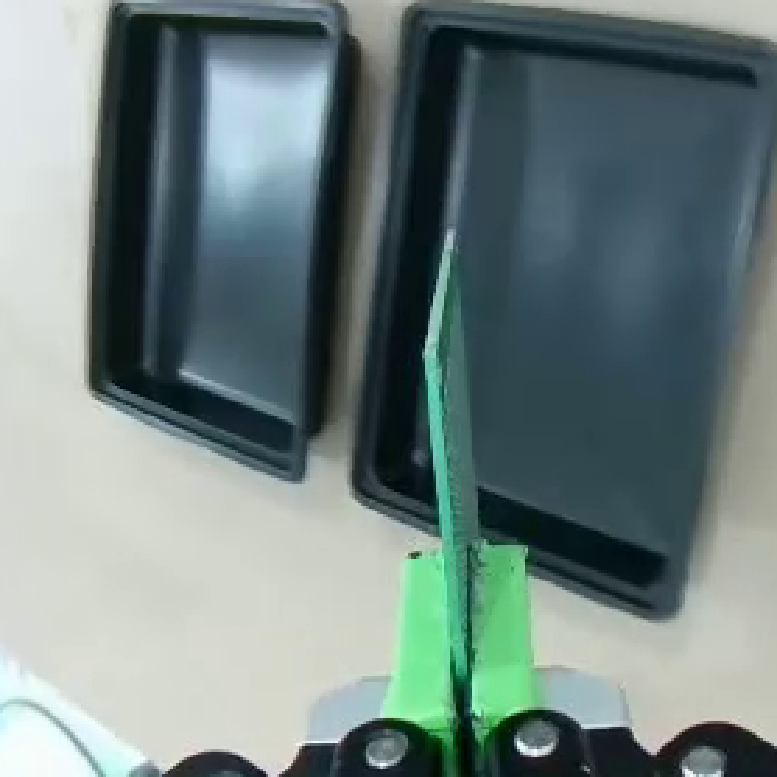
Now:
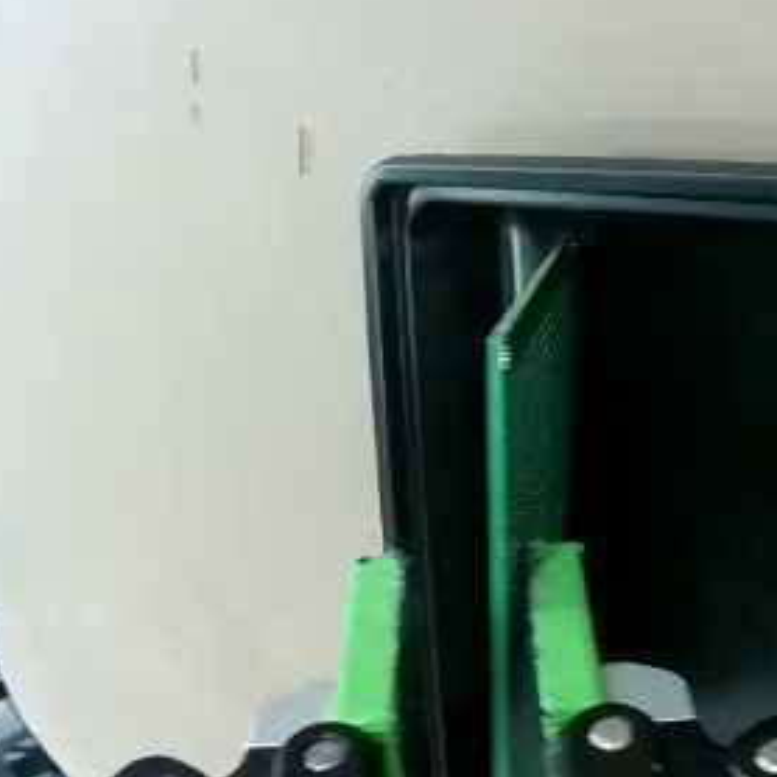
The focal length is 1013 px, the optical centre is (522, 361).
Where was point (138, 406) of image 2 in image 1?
out of view
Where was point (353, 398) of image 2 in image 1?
[88, 140]
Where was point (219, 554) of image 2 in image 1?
[6, 263]
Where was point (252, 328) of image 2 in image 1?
[40, 117]
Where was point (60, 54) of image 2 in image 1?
out of view
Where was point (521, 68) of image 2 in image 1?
out of view
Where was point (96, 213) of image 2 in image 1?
out of view
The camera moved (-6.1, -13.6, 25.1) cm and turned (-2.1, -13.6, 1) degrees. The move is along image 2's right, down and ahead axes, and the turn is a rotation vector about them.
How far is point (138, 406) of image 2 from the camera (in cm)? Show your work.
Match in image 1: out of view, so can't triangulate
Depth ≈ 34.3 cm
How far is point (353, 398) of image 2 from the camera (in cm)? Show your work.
Match in image 1: (88, 140)
Lens distortion: too large to triangulate
Depth ≈ 25.7 cm
